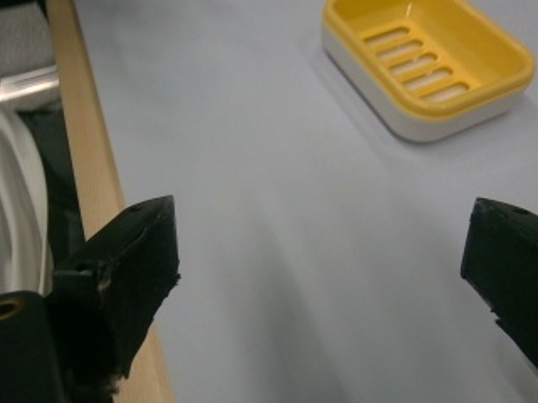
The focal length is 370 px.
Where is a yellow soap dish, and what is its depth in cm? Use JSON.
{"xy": [434, 62], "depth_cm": 25.9}
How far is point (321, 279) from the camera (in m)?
0.193
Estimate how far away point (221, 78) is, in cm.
27.4
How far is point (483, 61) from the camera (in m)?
0.245
